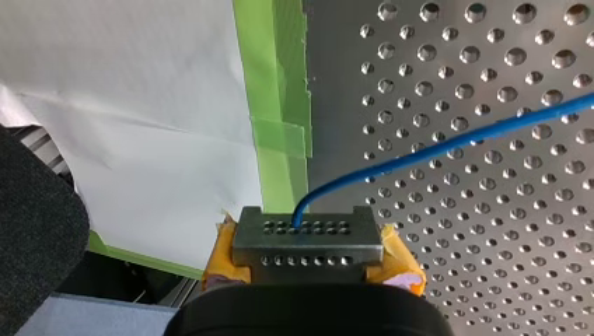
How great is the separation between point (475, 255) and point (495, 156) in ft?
0.286

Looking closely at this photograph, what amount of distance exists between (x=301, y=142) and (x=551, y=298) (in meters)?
0.208

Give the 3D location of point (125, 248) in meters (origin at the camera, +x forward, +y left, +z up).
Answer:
(0.506, 0.207, -0.082)

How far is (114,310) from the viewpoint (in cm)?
47.2

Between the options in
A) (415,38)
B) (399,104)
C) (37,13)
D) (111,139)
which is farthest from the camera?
(111,139)

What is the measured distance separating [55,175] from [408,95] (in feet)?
1.310

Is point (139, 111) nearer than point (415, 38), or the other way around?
point (415, 38)

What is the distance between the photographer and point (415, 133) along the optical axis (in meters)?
0.248

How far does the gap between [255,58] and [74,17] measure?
147 millimetres

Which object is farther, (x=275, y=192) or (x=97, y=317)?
(x=97, y=317)

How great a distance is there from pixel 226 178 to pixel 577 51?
0.810 feet

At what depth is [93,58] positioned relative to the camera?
0.322 m

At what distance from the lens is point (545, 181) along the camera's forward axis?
24.0 centimetres

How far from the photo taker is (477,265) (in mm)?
302

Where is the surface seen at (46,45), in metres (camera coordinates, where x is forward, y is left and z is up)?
(0.334, 0.199, 0.106)

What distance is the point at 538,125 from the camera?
0.219 metres

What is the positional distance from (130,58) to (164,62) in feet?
0.103

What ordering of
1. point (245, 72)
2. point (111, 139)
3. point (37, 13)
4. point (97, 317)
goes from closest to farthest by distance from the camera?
point (245, 72) < point (37, 13) < point (111, 139) < point (97, 317)

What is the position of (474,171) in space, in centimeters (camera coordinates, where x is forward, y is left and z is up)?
(25.2, -10.5, 0.5)

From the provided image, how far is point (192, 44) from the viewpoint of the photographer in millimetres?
269

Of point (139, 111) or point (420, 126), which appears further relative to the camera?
point (139, 111)

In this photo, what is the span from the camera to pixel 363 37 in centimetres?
22.0

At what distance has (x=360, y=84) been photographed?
239mm
